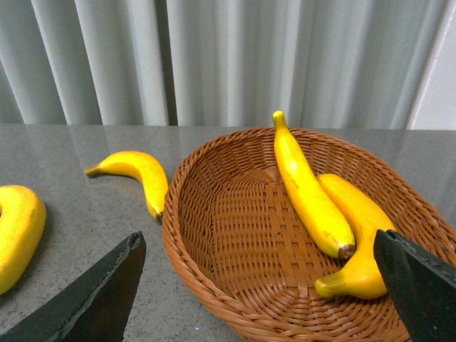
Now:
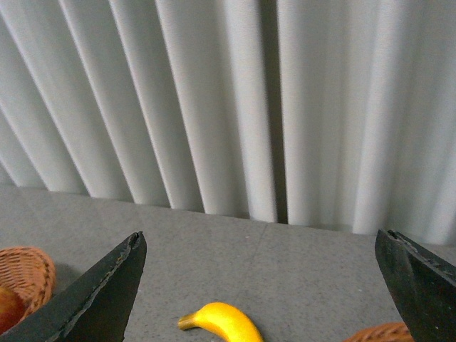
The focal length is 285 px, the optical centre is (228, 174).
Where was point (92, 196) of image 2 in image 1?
out of view
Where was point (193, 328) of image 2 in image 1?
[100, 174]
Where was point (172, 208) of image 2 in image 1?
[68, 123]
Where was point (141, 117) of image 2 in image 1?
[32, 26]
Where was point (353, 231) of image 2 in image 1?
[228, 125]
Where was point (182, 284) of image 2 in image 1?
[85, 159]
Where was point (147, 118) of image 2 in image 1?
[41, 20]
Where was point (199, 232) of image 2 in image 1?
[98, 134]
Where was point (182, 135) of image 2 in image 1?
[78, 45]
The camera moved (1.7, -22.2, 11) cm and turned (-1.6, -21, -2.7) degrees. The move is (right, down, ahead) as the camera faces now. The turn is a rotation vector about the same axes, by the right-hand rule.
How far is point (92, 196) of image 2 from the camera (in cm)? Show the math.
In image 1: out of view, so can't triangulate
Depth by eye ≈ 71.7 cm
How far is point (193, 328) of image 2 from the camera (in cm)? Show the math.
In image 1: (100, 174)
Lens distortion: small
Without the rotation = (100, 174) rotated by (1.6, 21, 2.7) degrees = (212, 163)
Shift in y = 163 − 328 = -165 px
Pixels from centre = 163 − 174 = -11 px
Depth = (focal length × move down − pixels from centre × move ahead) / shift = (285 × (-22.2) − (-11) × 11) / (-165) = (-6327 − (-121)) / (-165) = -6206 / (-165) = 37.6 cm
